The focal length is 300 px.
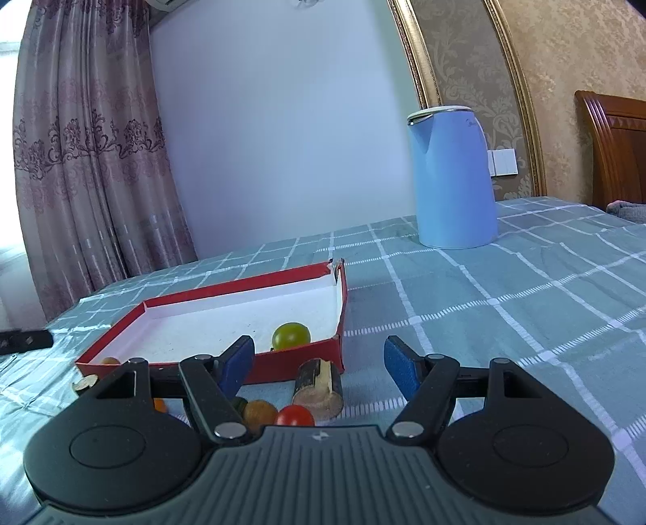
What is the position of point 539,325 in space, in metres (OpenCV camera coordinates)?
(0.197, 0.050, 0.215)

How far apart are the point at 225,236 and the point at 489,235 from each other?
122.7 cm

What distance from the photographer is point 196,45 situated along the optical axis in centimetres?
110.3

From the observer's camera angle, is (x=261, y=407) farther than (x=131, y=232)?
No

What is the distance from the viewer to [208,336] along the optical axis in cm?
34.4

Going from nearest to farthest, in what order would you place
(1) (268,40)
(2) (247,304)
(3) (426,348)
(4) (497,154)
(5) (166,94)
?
(3) (426,348)
(2) (247,304)
(4) (497,154)
(1) (268,40)
(5) (166,94)

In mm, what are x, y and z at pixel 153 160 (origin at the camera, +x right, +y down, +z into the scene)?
(-846, -558, 1308)

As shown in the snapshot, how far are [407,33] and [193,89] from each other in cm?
101.0

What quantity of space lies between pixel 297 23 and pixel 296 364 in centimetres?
133.0

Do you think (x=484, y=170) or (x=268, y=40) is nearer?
(x=484, y=170)

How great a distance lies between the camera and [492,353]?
0.21m

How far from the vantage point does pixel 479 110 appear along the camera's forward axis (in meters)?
0.81

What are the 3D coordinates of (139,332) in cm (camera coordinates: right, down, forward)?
(-26.9, 9.5, 39.0)

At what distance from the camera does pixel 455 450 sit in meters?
0.05

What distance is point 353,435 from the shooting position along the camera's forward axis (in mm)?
56

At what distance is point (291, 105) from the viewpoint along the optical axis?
1.10 metres

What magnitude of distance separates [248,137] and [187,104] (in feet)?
1.37

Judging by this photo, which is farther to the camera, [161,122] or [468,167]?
[161,122]

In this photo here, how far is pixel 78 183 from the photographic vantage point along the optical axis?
0.85 meters

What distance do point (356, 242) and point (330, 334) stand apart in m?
0.34

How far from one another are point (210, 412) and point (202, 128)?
1.48 m

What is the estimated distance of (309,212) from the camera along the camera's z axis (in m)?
1.24

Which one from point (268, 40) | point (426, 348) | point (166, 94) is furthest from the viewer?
point (166, 94)
